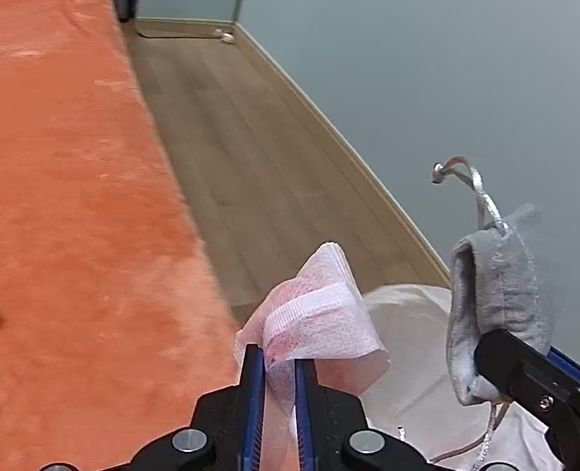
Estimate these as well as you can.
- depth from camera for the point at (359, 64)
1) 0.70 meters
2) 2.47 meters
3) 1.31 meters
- 3
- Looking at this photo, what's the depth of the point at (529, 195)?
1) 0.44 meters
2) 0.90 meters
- 2
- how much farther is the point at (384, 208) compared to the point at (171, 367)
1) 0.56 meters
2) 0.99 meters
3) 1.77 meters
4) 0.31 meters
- 2
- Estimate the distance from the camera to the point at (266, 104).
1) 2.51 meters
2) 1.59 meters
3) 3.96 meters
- 2
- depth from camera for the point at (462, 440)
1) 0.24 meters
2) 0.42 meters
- 2
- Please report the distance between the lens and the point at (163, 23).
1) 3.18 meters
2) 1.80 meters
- 2
